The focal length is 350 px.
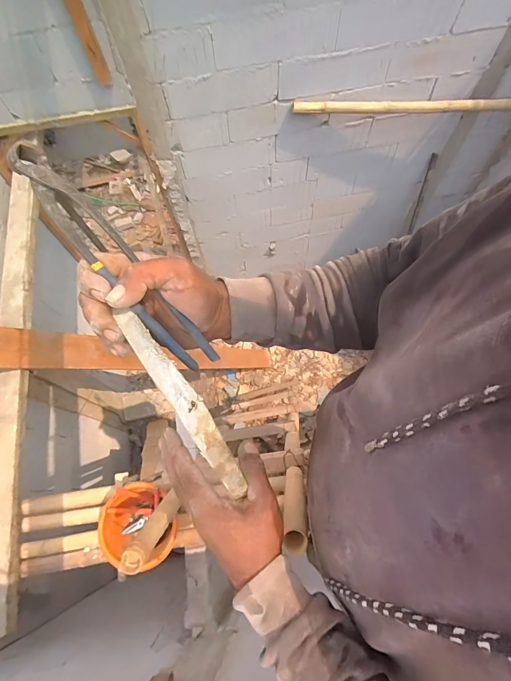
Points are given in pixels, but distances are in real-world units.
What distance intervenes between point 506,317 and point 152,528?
36.72 inches

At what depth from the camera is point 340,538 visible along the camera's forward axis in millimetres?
312

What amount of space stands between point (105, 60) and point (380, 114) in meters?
1.529

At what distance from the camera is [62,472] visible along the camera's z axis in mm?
2139

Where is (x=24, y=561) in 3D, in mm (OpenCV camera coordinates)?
(-846, 807, 1285)

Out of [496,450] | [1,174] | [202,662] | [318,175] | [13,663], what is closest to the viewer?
[496,450]

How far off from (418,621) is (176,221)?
267.1cm

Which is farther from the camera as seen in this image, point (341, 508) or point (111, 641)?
point (111, 641)

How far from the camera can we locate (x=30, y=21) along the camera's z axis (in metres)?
1.371

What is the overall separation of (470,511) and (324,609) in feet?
0.718

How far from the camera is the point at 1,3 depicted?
1313mm

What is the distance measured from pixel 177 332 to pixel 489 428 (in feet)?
0.867

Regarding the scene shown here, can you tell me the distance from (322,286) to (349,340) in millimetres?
77

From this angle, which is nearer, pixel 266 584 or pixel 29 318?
pixel 266 584

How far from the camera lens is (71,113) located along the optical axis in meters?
1.723

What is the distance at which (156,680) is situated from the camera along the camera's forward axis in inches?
34.78

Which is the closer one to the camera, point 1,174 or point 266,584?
point 266,584

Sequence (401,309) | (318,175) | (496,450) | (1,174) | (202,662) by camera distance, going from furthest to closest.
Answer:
(318,175) > (1,174) > (202,662) > (401,309) > (496,450)

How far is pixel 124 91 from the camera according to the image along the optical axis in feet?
5.459

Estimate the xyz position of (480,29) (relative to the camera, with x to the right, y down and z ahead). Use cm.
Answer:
(127.0, -176.2, 193.8)

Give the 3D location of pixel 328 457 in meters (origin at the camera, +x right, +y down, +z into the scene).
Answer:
(0.073, 0.118, 0.355)

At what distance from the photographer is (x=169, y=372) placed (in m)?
0.268

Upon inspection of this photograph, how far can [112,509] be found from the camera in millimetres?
1191
